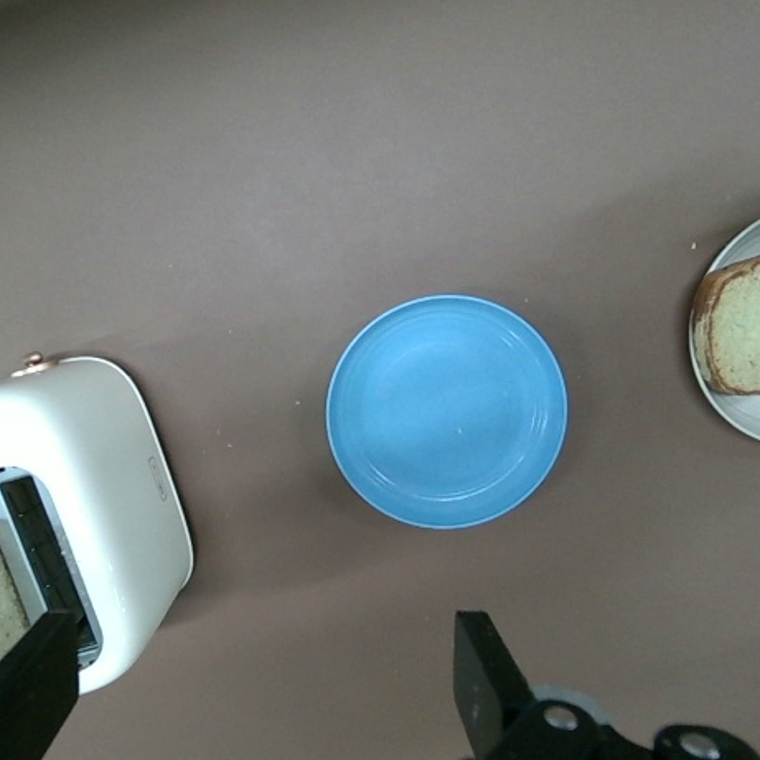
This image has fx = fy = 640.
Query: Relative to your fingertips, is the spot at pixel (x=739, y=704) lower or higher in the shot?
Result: lower
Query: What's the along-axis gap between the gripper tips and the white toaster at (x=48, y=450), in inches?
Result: 10.0
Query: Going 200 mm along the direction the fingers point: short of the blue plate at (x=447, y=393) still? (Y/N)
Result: Y
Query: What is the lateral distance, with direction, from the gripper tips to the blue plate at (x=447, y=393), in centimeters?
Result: right 12.8
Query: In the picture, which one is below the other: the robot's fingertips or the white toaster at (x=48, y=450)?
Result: the robot's fingertips
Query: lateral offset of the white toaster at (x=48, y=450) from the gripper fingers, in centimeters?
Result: left 16.0
